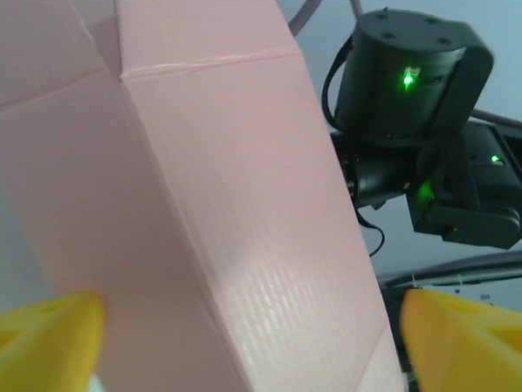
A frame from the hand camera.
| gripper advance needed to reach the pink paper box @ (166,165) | 9 mm. |
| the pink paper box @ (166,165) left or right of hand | Left. |
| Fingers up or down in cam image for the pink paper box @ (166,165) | Up. |
